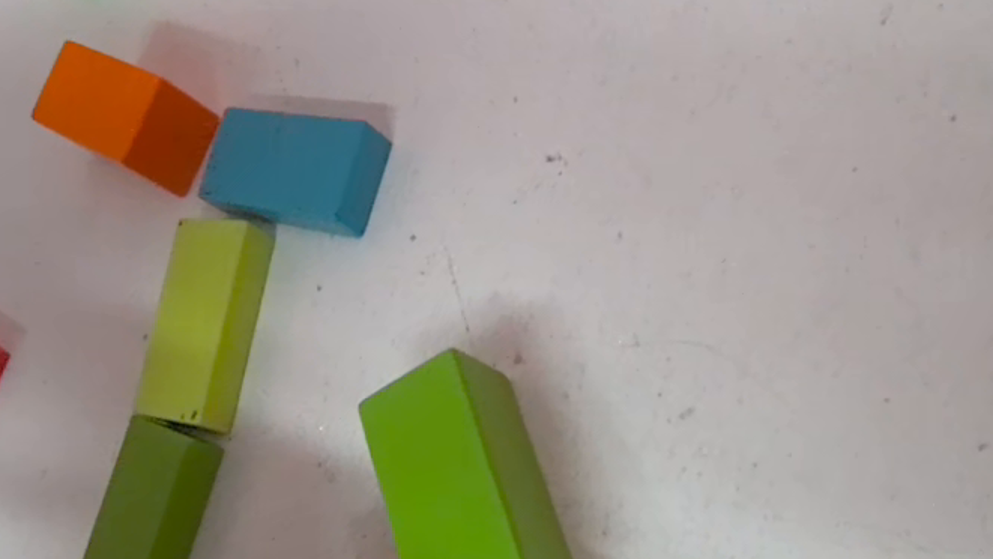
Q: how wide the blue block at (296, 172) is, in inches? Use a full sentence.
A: The real width of the blue block at (296, 172) is roughly 1.3 inches.
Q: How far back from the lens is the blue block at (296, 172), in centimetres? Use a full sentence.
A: From the lens, the blue block at (296, 172) is about 30.3 centimetres away.
